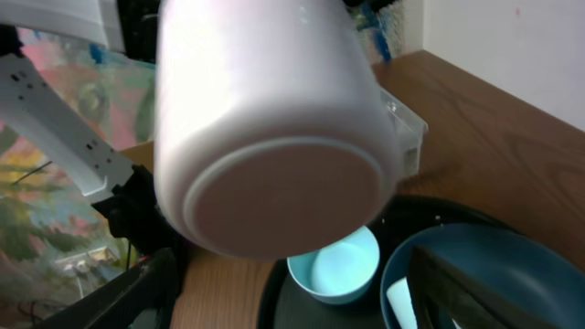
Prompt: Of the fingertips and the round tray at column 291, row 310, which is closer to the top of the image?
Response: the fingertips

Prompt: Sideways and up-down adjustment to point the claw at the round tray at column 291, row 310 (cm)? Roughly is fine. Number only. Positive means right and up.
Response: (0, -27)

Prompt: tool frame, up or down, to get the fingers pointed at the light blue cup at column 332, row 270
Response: down

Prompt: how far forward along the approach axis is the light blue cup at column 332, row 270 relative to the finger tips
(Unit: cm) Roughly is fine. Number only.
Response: 24

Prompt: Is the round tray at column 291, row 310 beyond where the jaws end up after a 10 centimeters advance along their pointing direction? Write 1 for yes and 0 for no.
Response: 1

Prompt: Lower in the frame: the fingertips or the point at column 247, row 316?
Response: the point at column 247, row 316

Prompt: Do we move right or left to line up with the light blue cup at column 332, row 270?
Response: right

